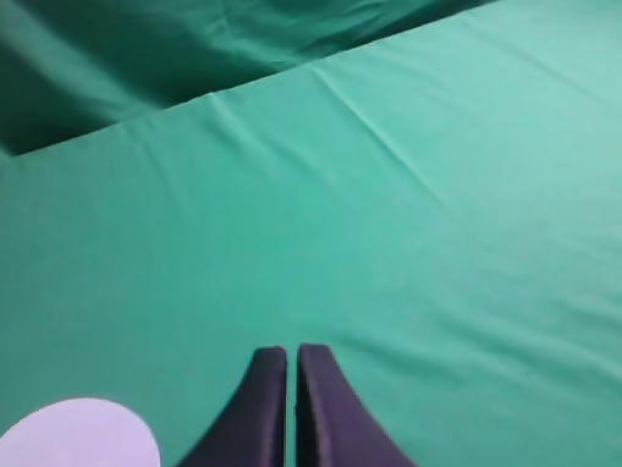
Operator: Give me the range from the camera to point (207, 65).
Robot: 29in
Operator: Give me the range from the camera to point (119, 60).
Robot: 26in
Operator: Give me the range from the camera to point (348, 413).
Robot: 4in
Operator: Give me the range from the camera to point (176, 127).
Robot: 27in
